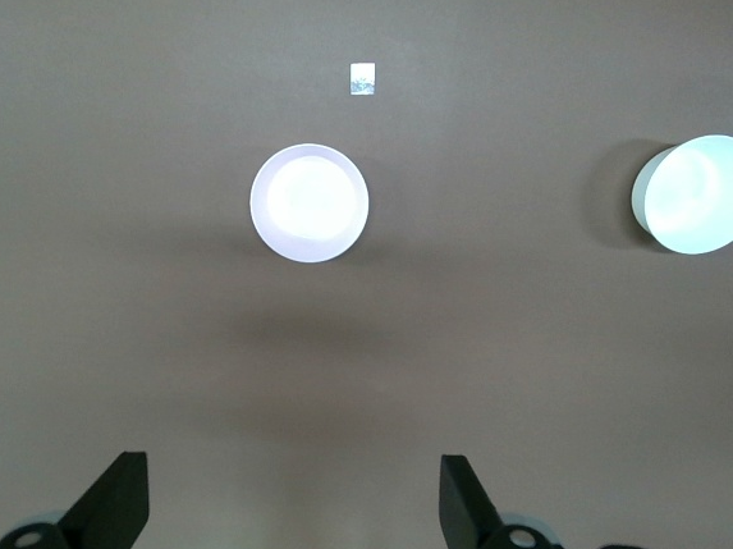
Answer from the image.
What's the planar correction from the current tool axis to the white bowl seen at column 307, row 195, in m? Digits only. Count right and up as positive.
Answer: (-0.01, 0.12)
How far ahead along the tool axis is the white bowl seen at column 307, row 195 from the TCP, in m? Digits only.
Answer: 0.38
